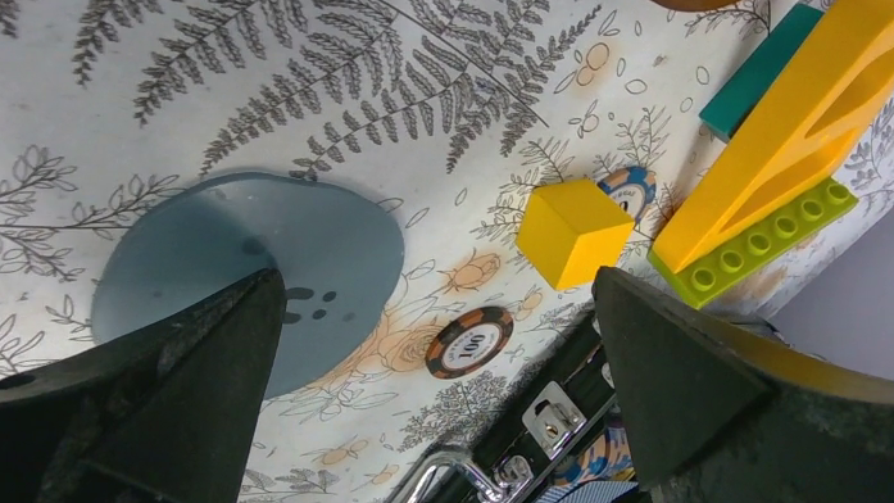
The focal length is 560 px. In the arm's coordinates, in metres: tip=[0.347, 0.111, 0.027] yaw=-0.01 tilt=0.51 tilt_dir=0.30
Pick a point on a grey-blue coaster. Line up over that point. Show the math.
Grey-blue coaster: at (253, 221)
Spot straight below the gripper: (402, 227)
Offset right in the image ≈ -0.039 m
Offset up in the image ≈ 0.021 m
Image right, in the arm's axes = (cos(yaw), sin(yaw)) = (cos(-0.01), sin(-0.01)) = (1.000, -0.010)
Image up, in the arm's axes = (-sin(yaw), cos(yaw)) = (0.010, 1.000)
Move = offset right × image right + offset up × image up = -0.039 × (1.000, -0.010) + 0.021 × (0.010, 1.000) = (-0.039, 0.021) m
Goal = tip + move = (0.347, 0.111) + (-0.039, 0.021) = (0.308, 0.132) m
Length of the move = √((-0.039)² + 0.021²) = 0.044 m
Lined up to begin with (within 0.02 m)? 0.044 ≥ 0.02, so no
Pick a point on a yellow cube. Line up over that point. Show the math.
Yellow cube: at (577, 225)
Spot straight below the gripper: (402, 227)
Offset right in the image ≈ 0.051 m
Offset up in the image ≈ -0.005 m
Image right, in the arm's axes = (cos(yaw), sin(yaw)) = (cos(-0.01), sin(-0.01)) = (1.000, -0.010)
Image up, in the arm's axes = (-sin(yaw), cos(yaw)) = (0.010, 1.000)
Move = offset right × image right + offset up × image up = 0.051 × (1.000, -0.010) + (-0.005) × (0.010, 1.000) = (0.051, -0.006) m
Goal = tip + move = (0.347, 0.111) + (0.051, -0.006) = (0.398, 0.105) m
Length of the move = √(0.051² + (-0.006)²) = 0.051 m
Lined up to begin with (within 0.02 m)? 0.051 ≥ 0.02, so no
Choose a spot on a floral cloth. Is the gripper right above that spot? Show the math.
Floral cloth: at (389, 45)
Spot straight below the gripper: (402, 227)
Offset right in the image ≈ 0.000 m
Offset up in the image ≈ 0.057 m
Image right, in the arm's axes = (cos(yaw), sin(yaw)) = (cos(-0.01), sin(-0.01)) = (1.000, -0.010)
Image up, in the arm's axes = (-sin(yaw), cos(yaw)) = (0.010, 1.000)
Move = offset right × image right + offset up × image up = 0.000 × (1.000, -0.010) + 0.057 × (0.010, 1.000) = (0.001, 0.057) m
Goal = tip + move = (0.347, 0.111) + (0.001, 0.057) = (0.348, 0.168) m
Length of the move = √(0.001² + 0.057²) = 0.057 m
Lined up (within 0.02 m)? 0.057 ≥ 0.02, so no
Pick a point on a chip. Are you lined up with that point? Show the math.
Chip: at (475, 334)
Spot straight below the gripper: (402, 227)
Offset right in the image ≈ 0.028 m
Offset up in the image ≈ -0.070 m
Image right, in the arm's axes = (cos(yaw), sin(yaw)) = (cos(-0.01), sin(-0.01)) = (1.000, -0.010)
Image up, in the arm's axes = (-sin(yaw), cos(yaw)) = (0.010, 1.000)
Move = offset right × image right + offset up × image up = 0.028 × (1.000, -0.010) + (-0.070) × (0.010, 1.000) = (0.027, -0.070) m
Goal = tip + move = (0.347, 0.111) + (0.027, -0.070) = (0.374, 0.041) m
Length of the move = √(0.027² + (-0.070)²) = 0.075 m
Lined up (within 0.02 m)? 0.075 ≥ 0.02, so no
